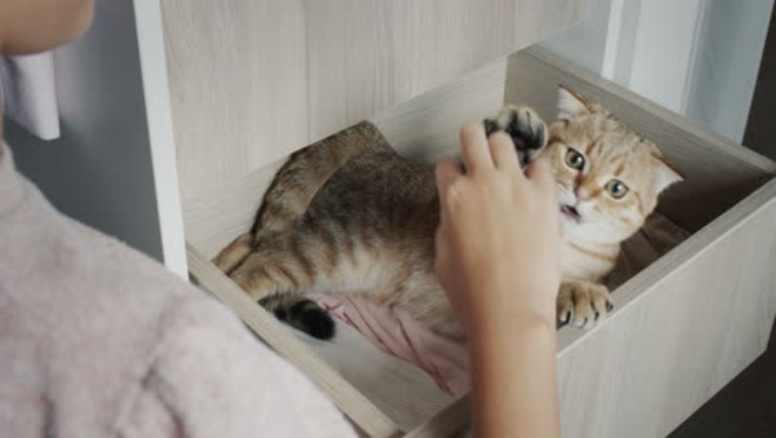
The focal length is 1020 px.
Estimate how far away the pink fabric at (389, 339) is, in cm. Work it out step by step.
Endpoints: (317, 295), (467, 391)
Actual span ≈ 17.3 cm
Span in pixels = √((467 - 317)² + (391 - 295)²) = 178 px
Depth = focal length × actual span / span in pixels = 1020 × 17.3 / 178 = 99.1 cm
